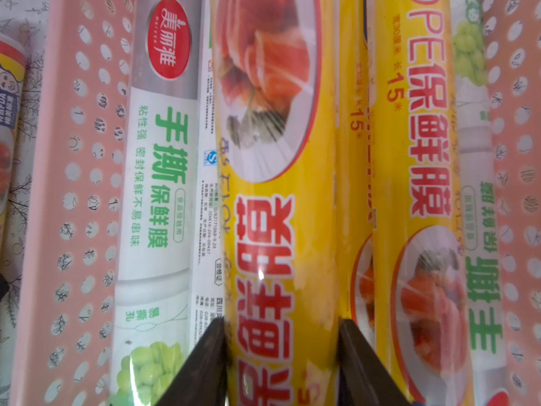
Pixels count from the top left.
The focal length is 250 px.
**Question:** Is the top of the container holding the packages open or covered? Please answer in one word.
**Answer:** Open

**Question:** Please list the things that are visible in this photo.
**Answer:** The photo shows a perforated pink basket, several yellow packages, white and green packages, dark gripper fingers and a patterned surface.

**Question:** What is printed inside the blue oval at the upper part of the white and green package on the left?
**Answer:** The oval is red, not blue.

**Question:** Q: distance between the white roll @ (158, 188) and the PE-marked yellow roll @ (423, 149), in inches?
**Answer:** 5.7 in

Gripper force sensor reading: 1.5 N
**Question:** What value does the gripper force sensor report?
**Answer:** The gripper force sensor reports 1.5 N.

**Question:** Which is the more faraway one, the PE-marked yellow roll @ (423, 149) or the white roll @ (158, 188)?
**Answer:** the white roll

